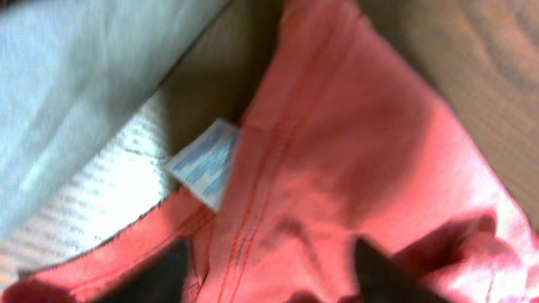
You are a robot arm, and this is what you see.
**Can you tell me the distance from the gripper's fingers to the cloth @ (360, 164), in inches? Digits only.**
1.9

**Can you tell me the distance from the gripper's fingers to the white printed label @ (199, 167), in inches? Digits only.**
1.7

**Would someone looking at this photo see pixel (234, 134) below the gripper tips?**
no

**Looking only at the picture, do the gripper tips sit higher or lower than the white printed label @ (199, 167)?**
lower

